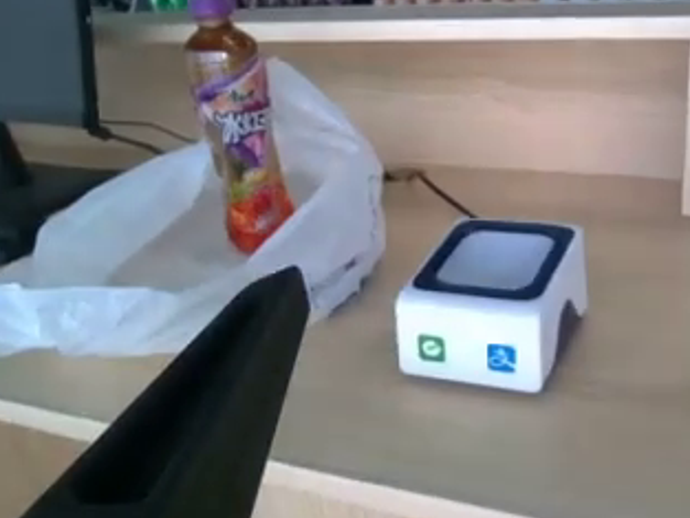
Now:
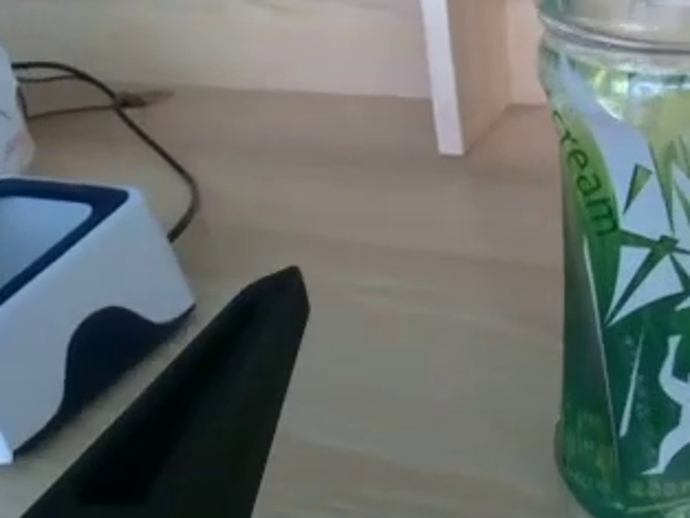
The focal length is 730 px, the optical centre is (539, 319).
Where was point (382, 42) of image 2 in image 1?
[609, 137]
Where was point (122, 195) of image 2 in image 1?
[569, 230]
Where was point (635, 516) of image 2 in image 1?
out of view
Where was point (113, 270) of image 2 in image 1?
[569, 277]
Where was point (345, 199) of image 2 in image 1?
[629, 245]
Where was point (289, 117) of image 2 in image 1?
[539, 191]
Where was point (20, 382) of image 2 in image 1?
[546, 339]
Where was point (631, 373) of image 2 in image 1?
out of view
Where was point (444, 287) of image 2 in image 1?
out of view
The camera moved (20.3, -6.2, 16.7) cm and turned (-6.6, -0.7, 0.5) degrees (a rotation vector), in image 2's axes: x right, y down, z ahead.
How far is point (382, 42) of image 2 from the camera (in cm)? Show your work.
Match in image 1: (609, 137)
Lens distortion: small
With the camera's turn undone = (609, 137) rotated by (6.6, 0.7, -0.5) degrees = (619, 44)
Shift in x = 619 - 382 = 237 px
Pixels from centre = 619 - 539 = 80 px
Depth = (focal length * move right - pixels from centre * move ahead) / shift = (730 * 20.3 - 80 * 16.7) / 237 = (14819 - 1336) / 237 = 13483 / 237 = 56.9 cm
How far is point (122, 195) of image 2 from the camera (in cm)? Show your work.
Match in image 1: (569, 230)
Lens distortion: small
With the camera's turn undone = (569, 230) rotated by (6.6, 0.7, -0.5) degrees = (578, 143)
Shift in x = 578 - 122 = 456 px
Pixels from centre = 578 - 539 = 39 px
Depth = (focal length * move right - pixels from centre * move ahead) / shift = (730 * 20.3 - 39 * 16.7) / 456 = (14819 - 651.3) / 456 = 14167.7 / 456 = 31.1 cm
